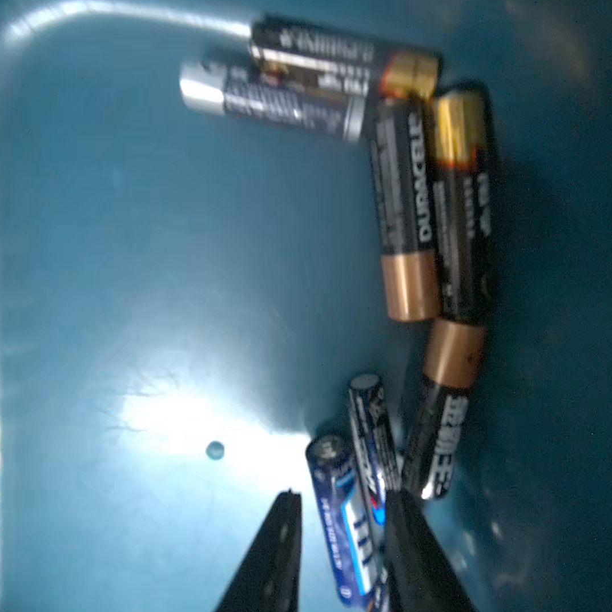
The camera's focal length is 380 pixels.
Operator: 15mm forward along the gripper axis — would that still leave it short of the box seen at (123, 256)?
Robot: Yes.
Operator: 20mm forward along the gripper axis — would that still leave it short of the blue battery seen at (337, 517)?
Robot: No.
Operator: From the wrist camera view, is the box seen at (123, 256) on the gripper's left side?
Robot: Yes.
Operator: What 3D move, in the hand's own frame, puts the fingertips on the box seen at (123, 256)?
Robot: Left by 55mm, up by 51mm and forward by 33mm.
